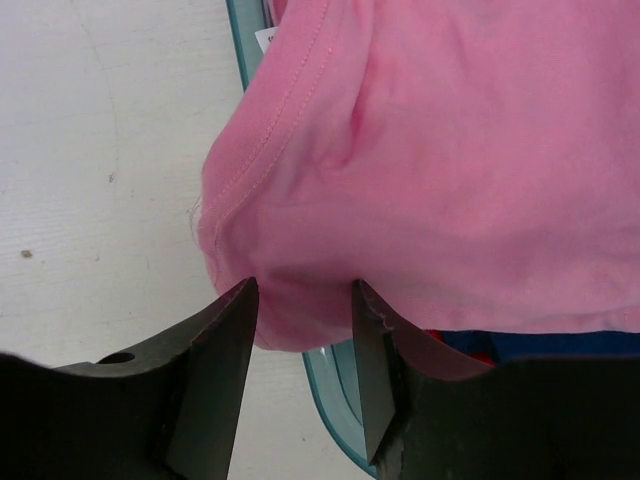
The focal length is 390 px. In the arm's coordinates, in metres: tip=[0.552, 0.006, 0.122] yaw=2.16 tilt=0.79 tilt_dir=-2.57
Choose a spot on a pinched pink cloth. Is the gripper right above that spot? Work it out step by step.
Pinched pink cloth: pixel (436, 150)
Going straight down, the gripper lands at: (304, 286)
Offset right in the image ≈ 0.053 m
Offset up in the image ≈ 0.055 m
Image right, in the arm's axes = (cos(yaw), sin(yaw)) = (cos(2.16), sin(2.16)) = (-0.556, 0.831)
Image up, in the arm's axes = (-sin(yaw), cos(yaw)) = (-0.831, -0.556)
Move = offset right × image right + offset up × image up = 0.053 × (-0.556, 0.831) + 0.055 × (-0.831, -0.556) = (-0.075, 0.013) m
Goal = tip + move = (0.552, 0.006) + (-0.075, 0.013) = (0.477, 0.019) m
Length of the move = √((-0.075)² + 0.013²) = 0.076 m
Lined up (within 0.02 m)? 0.076 ≥ 0.02, so no
